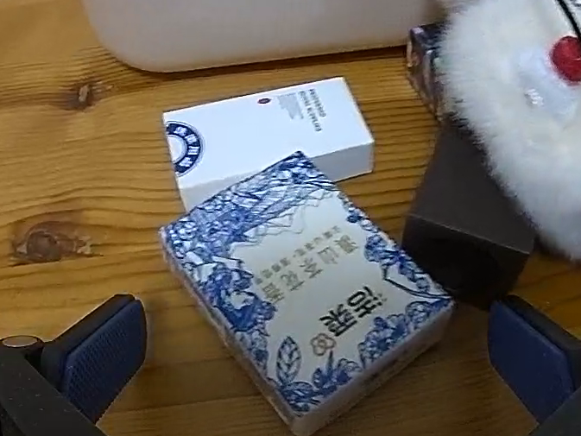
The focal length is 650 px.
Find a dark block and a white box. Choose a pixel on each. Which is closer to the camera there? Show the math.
Dark block: pixel (464, 230), depth ≈ 15.4 cm
White box: pixel (270, 143), depth ≈ 19.1 cm
Compare the depths: 15.4 < 19.1
Closer: dark block
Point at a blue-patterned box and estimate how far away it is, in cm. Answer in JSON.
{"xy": [305, 290], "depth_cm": 15.3}
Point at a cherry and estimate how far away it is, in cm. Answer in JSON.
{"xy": [571, 60], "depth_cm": 13.6}
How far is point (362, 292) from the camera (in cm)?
15.3
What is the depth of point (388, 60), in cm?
24.0
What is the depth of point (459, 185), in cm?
16.2
